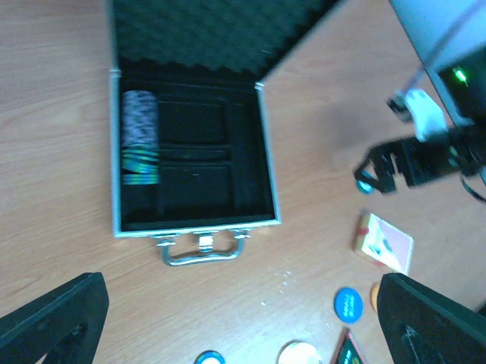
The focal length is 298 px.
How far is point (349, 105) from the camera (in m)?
0.55
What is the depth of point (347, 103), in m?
0.55
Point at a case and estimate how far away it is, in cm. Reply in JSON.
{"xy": [194, 220], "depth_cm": 36.0}
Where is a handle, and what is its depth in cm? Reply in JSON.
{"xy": [201, 251], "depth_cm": 37.0}
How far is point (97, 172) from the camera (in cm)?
36.6
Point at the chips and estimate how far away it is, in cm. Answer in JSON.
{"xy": [141, 136], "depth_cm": 35.1}
